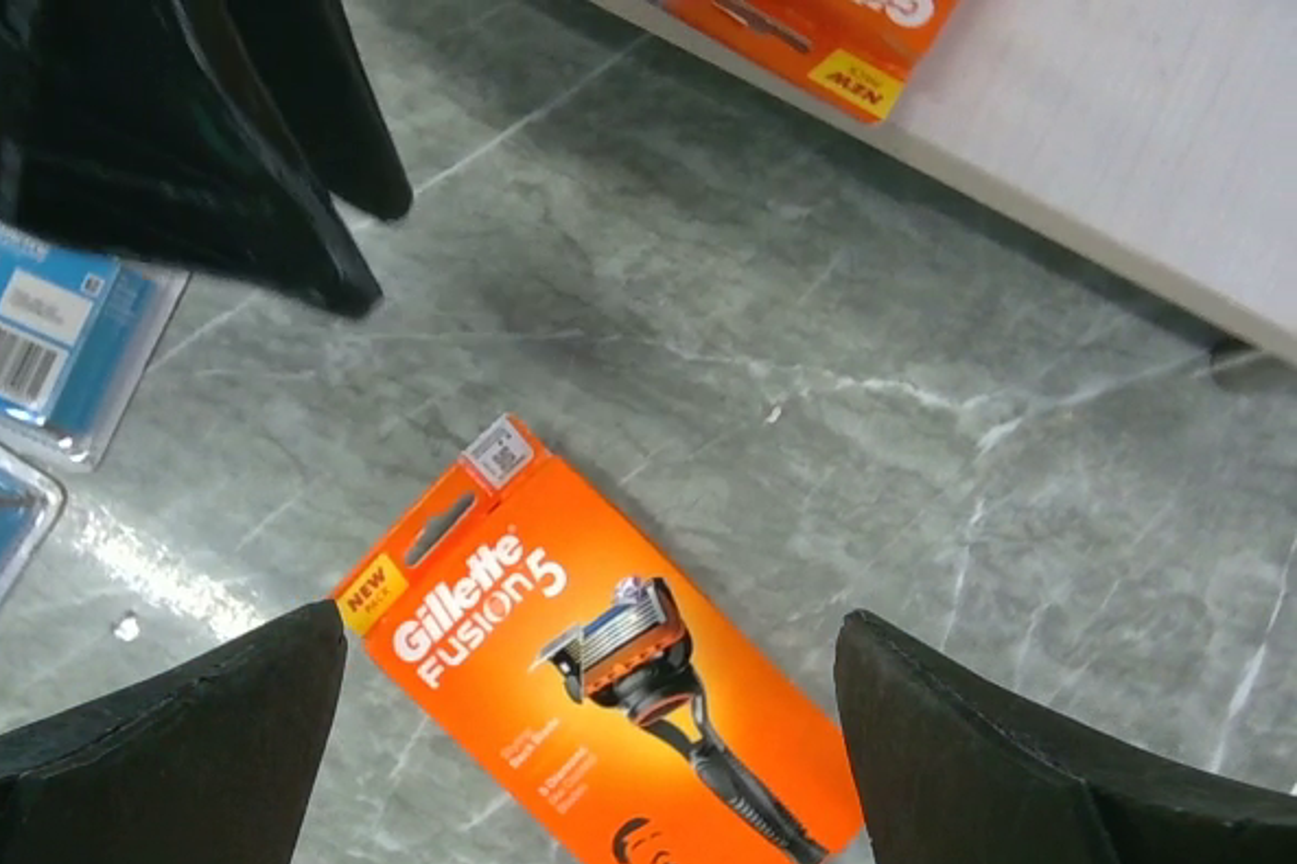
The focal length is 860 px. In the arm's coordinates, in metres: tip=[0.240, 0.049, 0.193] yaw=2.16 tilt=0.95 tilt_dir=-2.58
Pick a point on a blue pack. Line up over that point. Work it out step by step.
Blue pack: at (36, 329)
Going straight down, the gripper lands at: (589, 603)
Offset right in the picture: about -0.203 m
Offset up in the picture: about 0.100 m
Picture right, in the arm's axes = (cos(yaw), sin(yaw)) = (cos(2.16), sin(2.16)) = (-0.556, 0.831)
Picture up, in the arm's axes = (-sin(yaw), cos(yaw)) = (-0.831, -0.556)
Move = offset right * picture right + offset up * picture up = -0.203 * (-0.556, 0.831) + 0.100 * (-0.831, -0.556) = (0.030, -0.224) m
Goal = tip + move = (0.240, 0.049) + (0.030, -0.224) = (0.270, -0.175) m
Length of the move = sqrt(0.030^2 + (-0.224)^2) = 0.226 m
Already lined up (within 0.02 m)? 0.226 >= 0.02, so no
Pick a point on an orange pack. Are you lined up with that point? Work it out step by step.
Orange pack: at (561, 646)
Going straight down, the gripper lands at: (589, 603)
Offset right in the picture: about -0.011 m
Offset up in the picture: about -0.016 m
Picture right, in the arm's axes = (cos(yaw), sin(yaw)) = (cos(2.16), sin(2.16)) = (-0.556, 0.831)
Picture up, in the arm's axes = (-sin(yaw), cos(yaw)) = (-0.831, -0.556)
Move = offset right * picture right + offset up * picture up = -0.011 * (-0.556, 0.831) + (-0.016) * (-0.831, -0.556) = (0.019, 0.000) m
Goal = tip + move = (0.240, 0.049) + (0.019, 0.000) = (0.259, 0.049) m
Length of the move = sqrt(0.019^2 + 0.000^2) = 0.019 m
Lined up (within 0.02 m)? 0.019 < 0.02, so yes
